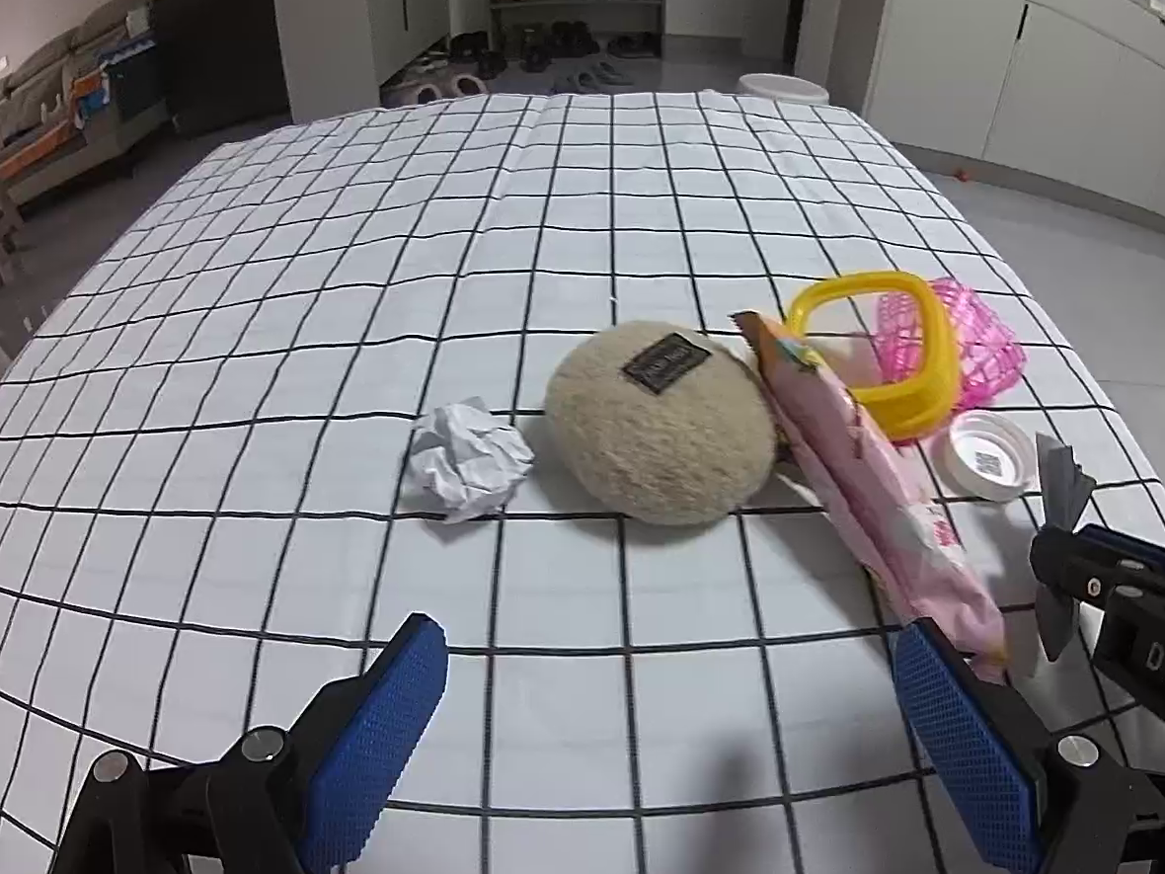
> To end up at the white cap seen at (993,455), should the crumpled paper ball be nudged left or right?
Right
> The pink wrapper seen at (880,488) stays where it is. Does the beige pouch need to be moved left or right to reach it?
Right
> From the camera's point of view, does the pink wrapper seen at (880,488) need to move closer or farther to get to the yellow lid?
Farther
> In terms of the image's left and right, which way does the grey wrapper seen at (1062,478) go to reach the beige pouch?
Left
